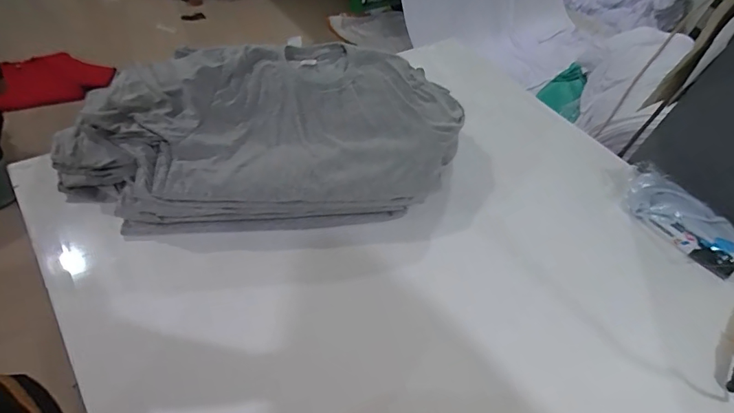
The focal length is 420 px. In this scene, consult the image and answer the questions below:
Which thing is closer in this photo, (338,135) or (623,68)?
(338,135)

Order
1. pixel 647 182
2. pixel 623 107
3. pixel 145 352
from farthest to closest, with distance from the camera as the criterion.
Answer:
1. pixel 623 107
2. pixel 647 182
3. pixel 145 352

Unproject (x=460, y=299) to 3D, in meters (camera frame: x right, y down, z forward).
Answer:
(0.178, 0.176, 0.796)

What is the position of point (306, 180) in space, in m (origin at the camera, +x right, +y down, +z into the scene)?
(-0.107, -0.045, 0.742)

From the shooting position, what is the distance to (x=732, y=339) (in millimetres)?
780

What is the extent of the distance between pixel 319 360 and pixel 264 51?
0.58 meters

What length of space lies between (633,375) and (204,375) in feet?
2.37

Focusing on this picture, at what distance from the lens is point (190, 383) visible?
2.019 ft

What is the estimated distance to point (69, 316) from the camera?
637 mm

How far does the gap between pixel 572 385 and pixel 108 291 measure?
0.79m

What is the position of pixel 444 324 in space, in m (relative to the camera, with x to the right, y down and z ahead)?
(0.142, 0.216, 0.770)

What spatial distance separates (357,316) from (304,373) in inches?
5.01

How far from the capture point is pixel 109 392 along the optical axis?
593 millimetres

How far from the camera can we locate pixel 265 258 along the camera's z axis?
755mm

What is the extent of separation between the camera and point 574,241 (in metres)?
0.89

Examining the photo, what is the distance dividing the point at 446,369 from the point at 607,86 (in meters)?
1.67

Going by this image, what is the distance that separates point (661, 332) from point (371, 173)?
0.62 m

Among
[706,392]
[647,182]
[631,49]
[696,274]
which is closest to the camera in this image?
[706,392]

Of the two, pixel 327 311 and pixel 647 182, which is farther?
pixel 647 182

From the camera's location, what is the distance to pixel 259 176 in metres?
0.73

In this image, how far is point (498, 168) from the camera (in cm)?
101.1

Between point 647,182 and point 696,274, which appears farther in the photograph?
point 647,182

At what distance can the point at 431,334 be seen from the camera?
755mm
